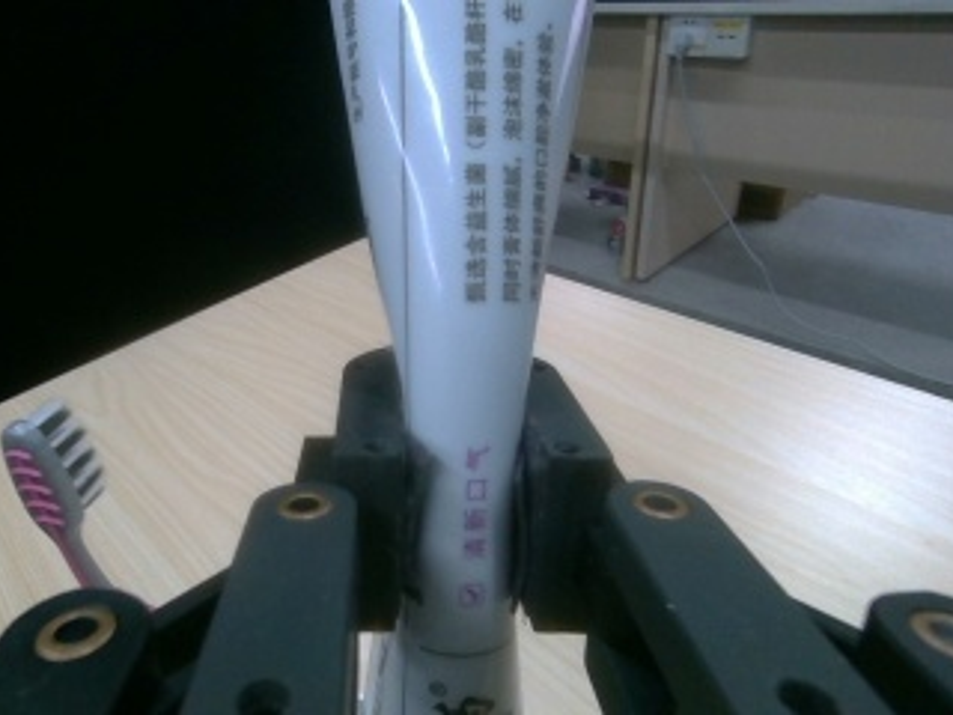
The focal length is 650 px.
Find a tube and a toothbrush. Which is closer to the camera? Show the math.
Tube: at (448, 126), depth: about 6.9 cm
Toothbrush: at (49, 454), depth: about 14.2 cm
Compare the depths: 6.9 < 14.2
Closer to the camera: tube
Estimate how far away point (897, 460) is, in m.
0.346
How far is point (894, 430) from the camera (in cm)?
36.5
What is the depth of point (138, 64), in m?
0.542
